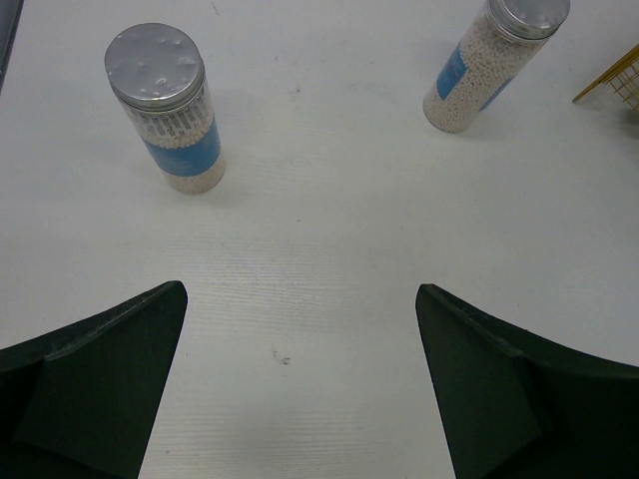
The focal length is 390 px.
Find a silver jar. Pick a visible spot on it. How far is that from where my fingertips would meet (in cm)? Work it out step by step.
Where the fingertips would meet: at (301, 290), depth ≈ 14.9 cm
Silver jar: at (154, 64), depth ≈ 23.3 cm
Forward = object depth − fingertip depth = 23.3 − 14.9 = 8.4 cm
Right of the fingertips ≈ -9.2 cm
Down from the fingertips ≈ -12.7 cm
Straight-line distance = √(forward² + right² + down²) = √(8.4² + (-9.2)² + (-12.7)²) = 17.8 cm
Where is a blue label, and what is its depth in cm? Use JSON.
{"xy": [455, 67], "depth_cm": 34.8}
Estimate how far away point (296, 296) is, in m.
0.357
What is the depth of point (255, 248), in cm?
36.3
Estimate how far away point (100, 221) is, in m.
0.353
